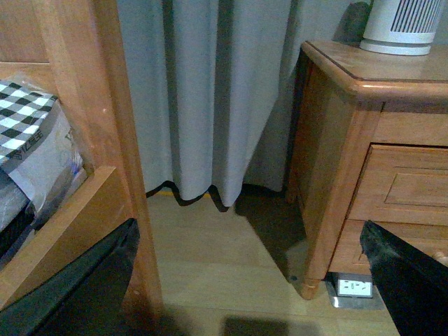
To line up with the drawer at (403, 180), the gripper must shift right.
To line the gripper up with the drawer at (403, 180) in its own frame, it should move 27cm to the right and 16cm down.
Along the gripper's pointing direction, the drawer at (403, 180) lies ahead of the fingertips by 29cm.
